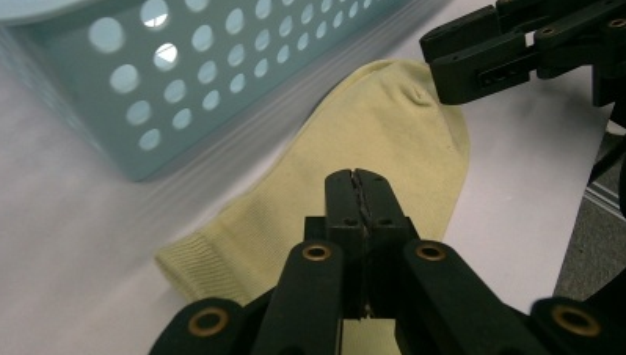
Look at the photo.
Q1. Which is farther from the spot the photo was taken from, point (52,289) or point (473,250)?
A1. Point (473,250).

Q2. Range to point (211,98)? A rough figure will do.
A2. 14 centimeters.

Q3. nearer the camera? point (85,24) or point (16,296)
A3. Point (85,24).

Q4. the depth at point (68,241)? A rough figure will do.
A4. 13 centimeters.

